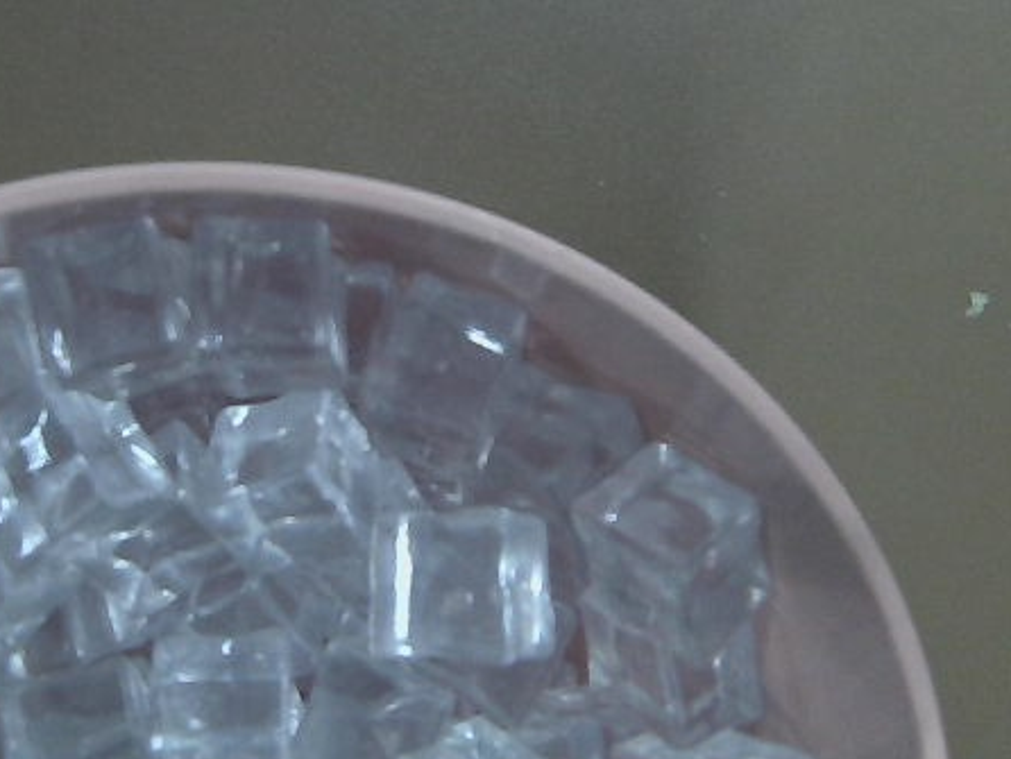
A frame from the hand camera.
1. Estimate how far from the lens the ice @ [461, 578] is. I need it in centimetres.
approx. 16.8 cm
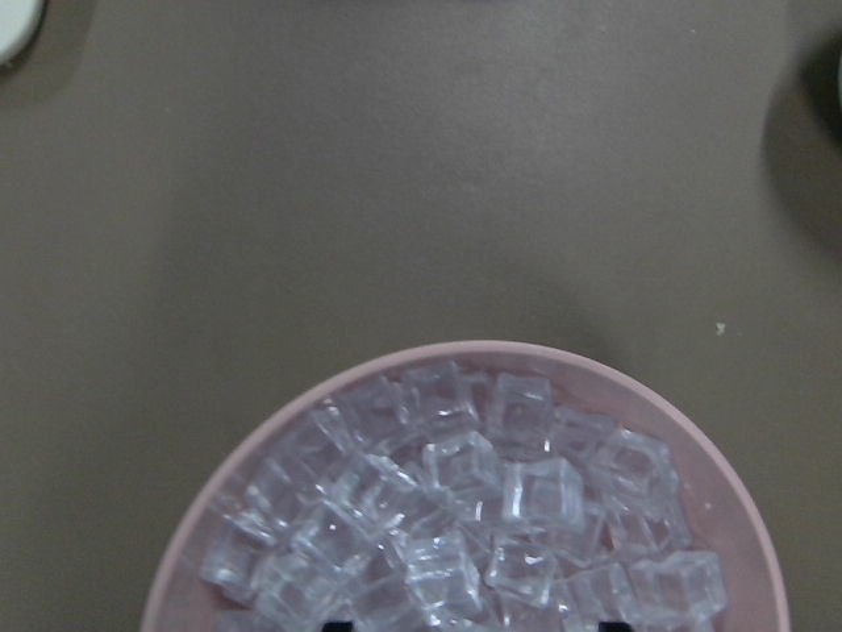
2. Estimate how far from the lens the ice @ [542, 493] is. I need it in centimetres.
approx. 22.1 cm
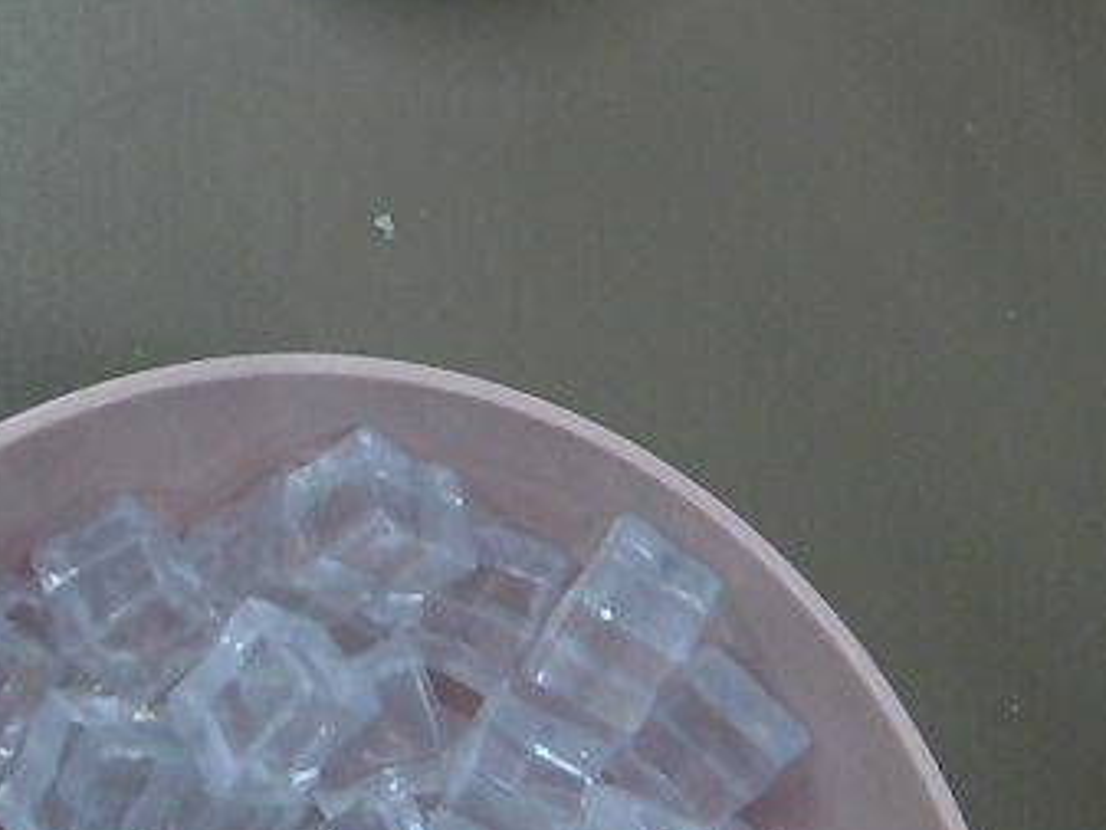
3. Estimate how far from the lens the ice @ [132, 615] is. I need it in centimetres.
approx. 23.8 cm
